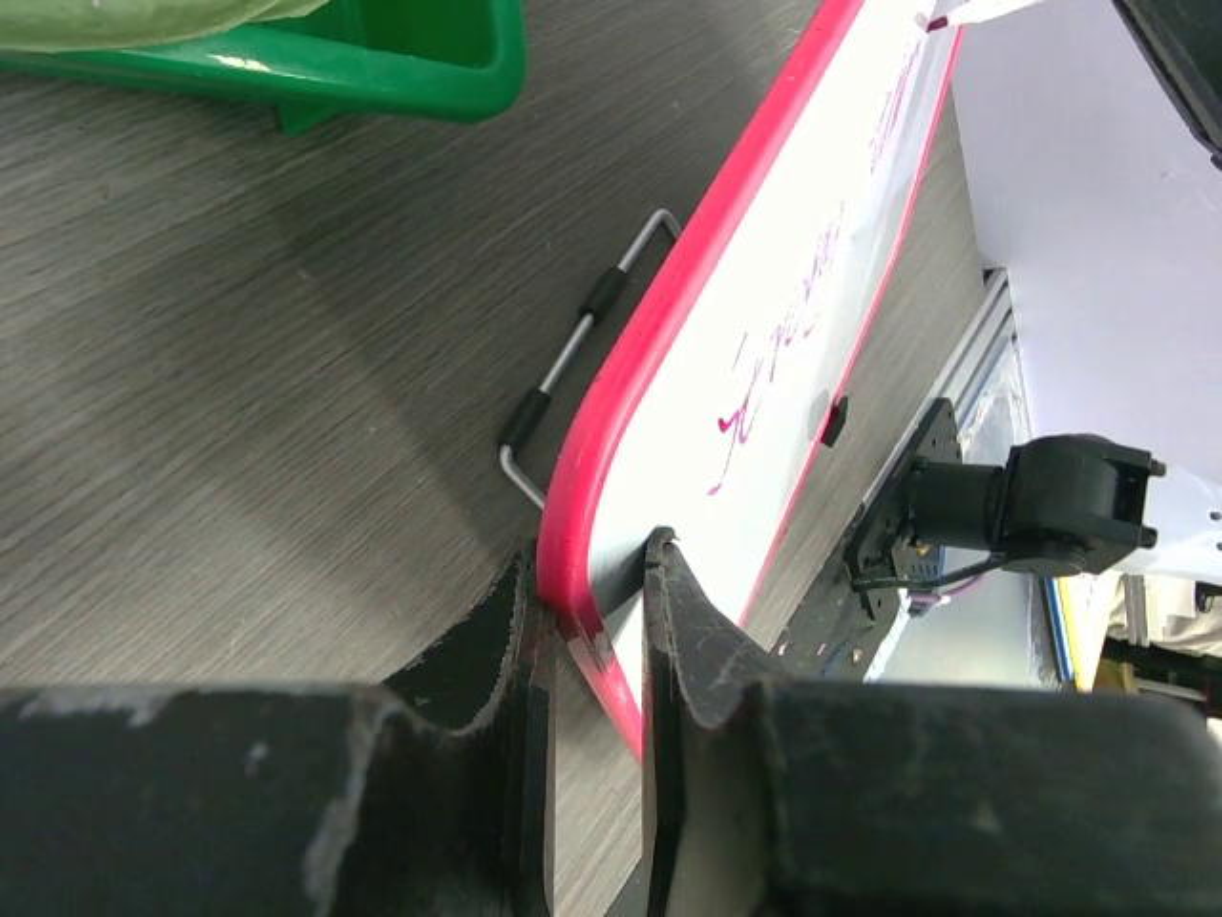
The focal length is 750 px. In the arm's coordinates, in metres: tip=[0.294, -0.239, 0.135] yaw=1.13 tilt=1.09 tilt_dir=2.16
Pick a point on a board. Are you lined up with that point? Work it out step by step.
Board: at (694, 438)
Where the gripper would land if lowered straight down: (322, 515)
Error right in the image ~ 0.014 m
Error up in the image ~ 0.023 m
Image right, in the arm's axes = (cos(yaw), sin(yaw)) = (cos(1.13), sin(1.13)) = (0.427, 0.904)
Image up, in the arm's axes = (-sin(yaw), cos(yaw)) = (-0.904, 0.427)
Move = error right * image right + error up * image up = 0.014 * (0.427, 0.904) + 0.023 * (-0.904, 0.427) = (-0.015, 0.022) m
Target = tip + move = (0.294, -0.239) + (-0.015, 0.022) = (0.279, -0.217) m
Length of the move = sqrt((-0.015)**2 + 0.022**2) = 0.027 m
Lined up (within 0.02 m)? 0.027 >= 0.02, so no
